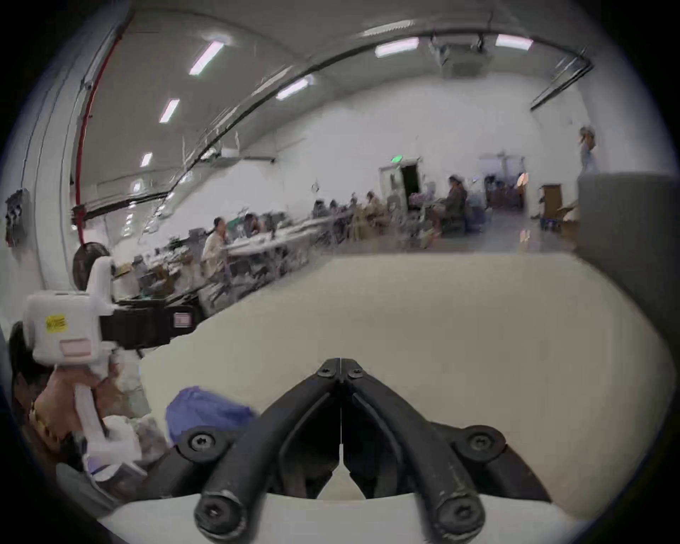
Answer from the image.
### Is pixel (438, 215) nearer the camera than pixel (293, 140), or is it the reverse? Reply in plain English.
Between pixel (293, 140) and pixel (438, 215), the nearer to the camera turns out to be pixel (438, 215).

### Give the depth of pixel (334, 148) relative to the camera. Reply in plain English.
In this image, the depth of pixel (334, 148) is roughly 6.83 metres.

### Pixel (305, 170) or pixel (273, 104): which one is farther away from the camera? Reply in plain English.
Between pixel (305, 170) and pixel (273, 104), the one lying at greater depth is pixel (305, 170).

